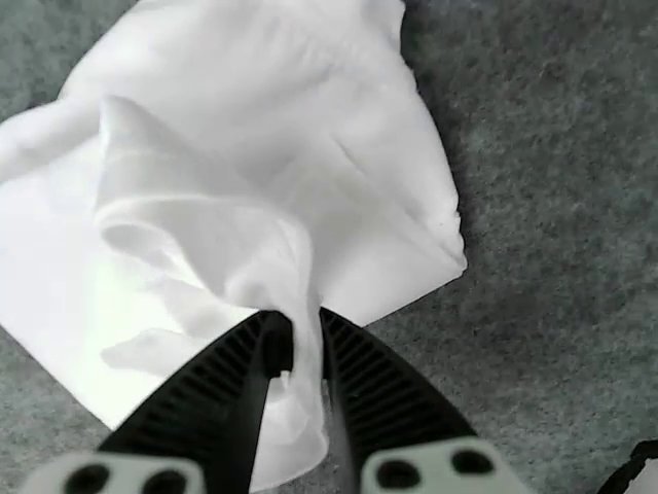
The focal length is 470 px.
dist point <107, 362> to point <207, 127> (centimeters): 10.5
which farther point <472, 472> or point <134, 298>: point <134, 298>
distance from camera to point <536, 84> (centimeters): 16.6
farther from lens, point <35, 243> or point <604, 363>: point <604, 363>
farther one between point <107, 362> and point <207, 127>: point <107, 362>
